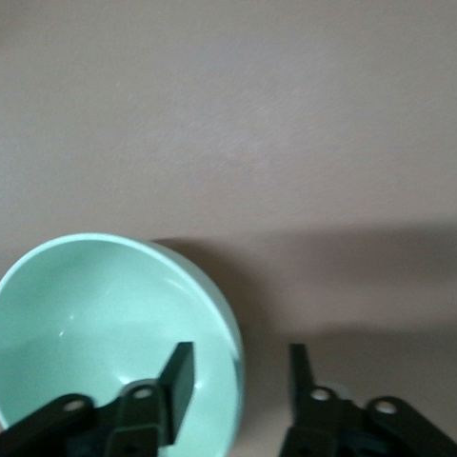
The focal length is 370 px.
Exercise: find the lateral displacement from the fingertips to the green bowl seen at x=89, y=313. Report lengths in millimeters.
Left 92 mm
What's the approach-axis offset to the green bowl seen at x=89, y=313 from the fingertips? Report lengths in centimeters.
5.1 cm
